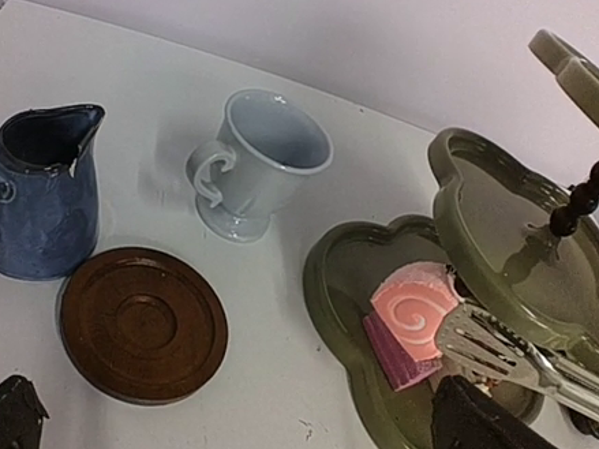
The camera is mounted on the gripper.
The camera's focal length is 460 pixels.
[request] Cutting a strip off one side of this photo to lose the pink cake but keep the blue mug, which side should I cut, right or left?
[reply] right
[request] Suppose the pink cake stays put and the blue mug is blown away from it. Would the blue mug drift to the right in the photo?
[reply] no
